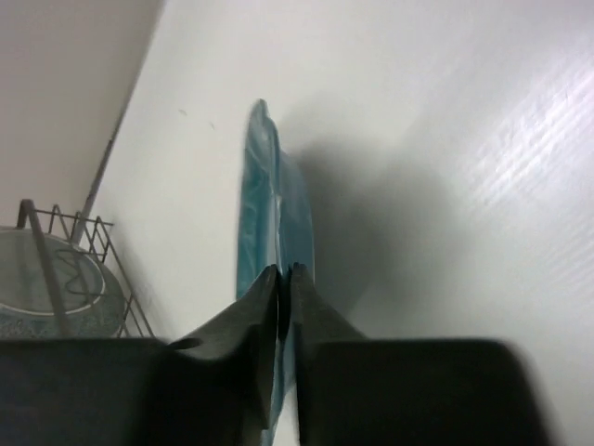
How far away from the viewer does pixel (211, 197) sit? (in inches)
Approx. 14.5 in.
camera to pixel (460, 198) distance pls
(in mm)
Approx. 199 mm.
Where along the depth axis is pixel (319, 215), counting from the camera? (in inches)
Approx. 10.5 in.
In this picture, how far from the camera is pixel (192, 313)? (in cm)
Approx. 38.3 cm.
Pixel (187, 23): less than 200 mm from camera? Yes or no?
No.
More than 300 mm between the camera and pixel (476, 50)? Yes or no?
No.
